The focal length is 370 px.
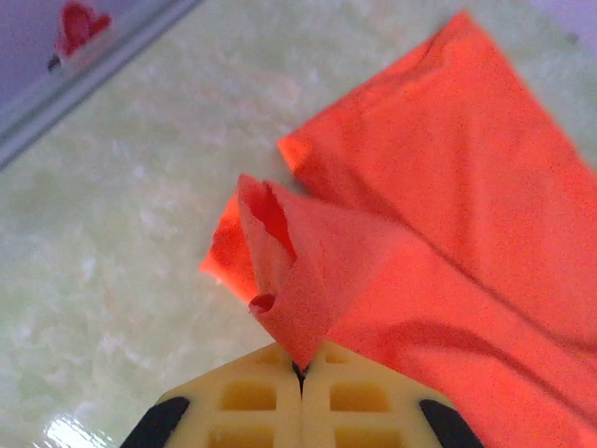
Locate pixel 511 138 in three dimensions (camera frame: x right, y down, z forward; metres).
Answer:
(0.245, -0.098, 0.417)

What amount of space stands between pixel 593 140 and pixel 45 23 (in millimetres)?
605

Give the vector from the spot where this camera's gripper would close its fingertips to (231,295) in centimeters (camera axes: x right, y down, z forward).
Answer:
(-5.6, 2.9, 20.6)

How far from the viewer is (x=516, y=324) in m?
0.343

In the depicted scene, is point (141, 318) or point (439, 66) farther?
point (439, 66)

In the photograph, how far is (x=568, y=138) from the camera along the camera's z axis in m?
0.440

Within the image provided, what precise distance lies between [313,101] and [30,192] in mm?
258

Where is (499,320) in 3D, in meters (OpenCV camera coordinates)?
(0.187, 0.090, 0.338)

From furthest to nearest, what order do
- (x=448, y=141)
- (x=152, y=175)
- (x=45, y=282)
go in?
1. (x=448, y=141)
2. (x=152, y=175)
3. (x=45, y=282)

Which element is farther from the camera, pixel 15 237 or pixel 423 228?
pixel 423 228

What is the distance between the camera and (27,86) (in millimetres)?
337

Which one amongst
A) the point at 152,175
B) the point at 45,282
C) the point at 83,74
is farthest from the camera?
the point at 83,74

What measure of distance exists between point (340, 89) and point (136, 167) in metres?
0.214

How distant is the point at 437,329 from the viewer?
1.040 ft

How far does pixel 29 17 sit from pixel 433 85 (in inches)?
15.15

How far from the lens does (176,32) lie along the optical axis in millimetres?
347

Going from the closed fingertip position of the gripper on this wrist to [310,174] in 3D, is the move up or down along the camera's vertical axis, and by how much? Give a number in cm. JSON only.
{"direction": "up", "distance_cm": 7.6}

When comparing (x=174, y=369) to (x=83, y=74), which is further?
(x=83, y=74)

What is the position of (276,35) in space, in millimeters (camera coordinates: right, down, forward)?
(-23, -193, 374)

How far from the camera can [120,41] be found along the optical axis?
0.365m

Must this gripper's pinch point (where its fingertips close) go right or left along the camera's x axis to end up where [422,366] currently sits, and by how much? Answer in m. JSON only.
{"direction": "right", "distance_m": 0.103}

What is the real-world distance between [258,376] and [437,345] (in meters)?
0.285

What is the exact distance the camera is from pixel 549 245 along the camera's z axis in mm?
390

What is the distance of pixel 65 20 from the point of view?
329 millimetres

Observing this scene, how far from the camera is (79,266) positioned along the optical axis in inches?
10.98

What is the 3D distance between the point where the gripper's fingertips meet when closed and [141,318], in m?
0.226
